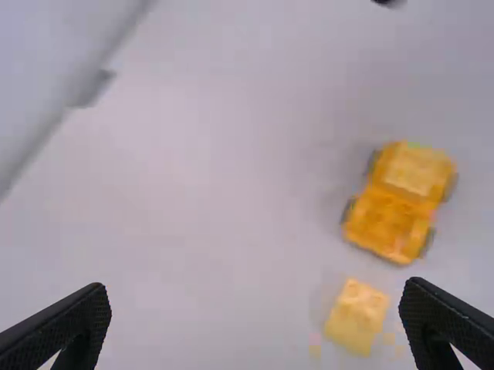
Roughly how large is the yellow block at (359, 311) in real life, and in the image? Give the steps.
Physical span ≈ 4.5 cm
Endpoints: (343, 345), (372, 288)
Span in pixels = √((372 - 343)² + (345 - 288)²) = 64 px
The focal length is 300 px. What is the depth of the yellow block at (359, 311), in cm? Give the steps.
Distance from the camera = focal length · physical span / span in pixels = 300 · 4.5 / 64 = 21.1 cm
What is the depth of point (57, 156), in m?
0.39
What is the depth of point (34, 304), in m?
0.31
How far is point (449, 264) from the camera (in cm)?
22.9
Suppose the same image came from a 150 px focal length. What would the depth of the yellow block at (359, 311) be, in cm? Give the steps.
Distance from the camera = focal length · physical span / span in pixels = 150 · 4.5 / 64 = 10.5 cm
